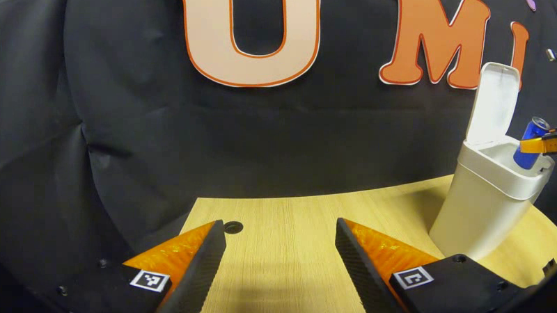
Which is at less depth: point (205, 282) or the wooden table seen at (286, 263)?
Point (205, 282)
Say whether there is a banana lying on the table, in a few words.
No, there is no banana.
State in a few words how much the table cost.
Can't tell from the photo.
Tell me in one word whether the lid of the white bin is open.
Yes
